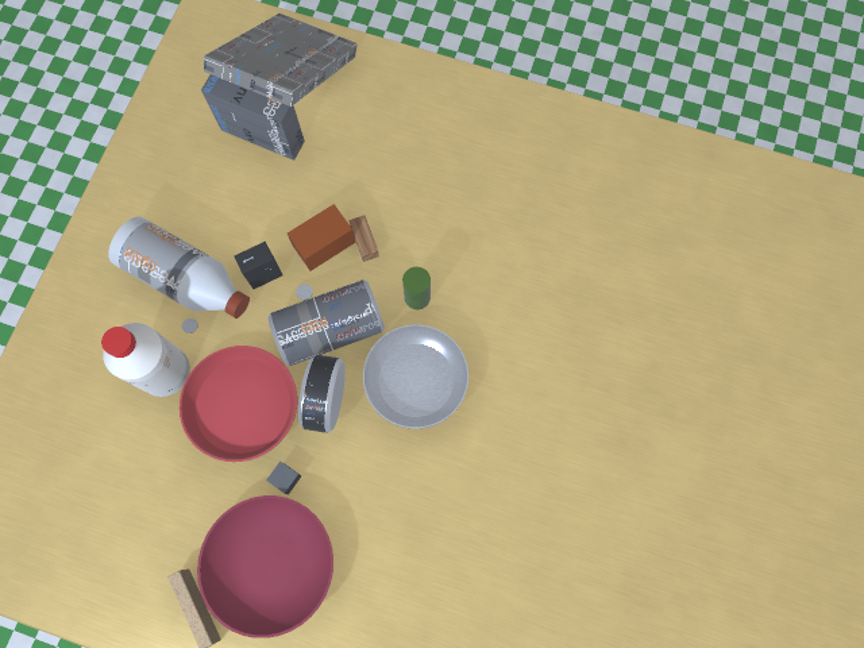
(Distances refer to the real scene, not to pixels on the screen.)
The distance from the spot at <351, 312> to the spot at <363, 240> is 11 centimetres.
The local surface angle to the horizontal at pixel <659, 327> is 0°.
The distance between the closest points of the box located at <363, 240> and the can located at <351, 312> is 4 centimetres.
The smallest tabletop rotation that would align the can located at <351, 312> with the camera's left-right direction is 21°.
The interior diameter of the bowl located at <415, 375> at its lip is 12 centimetres.
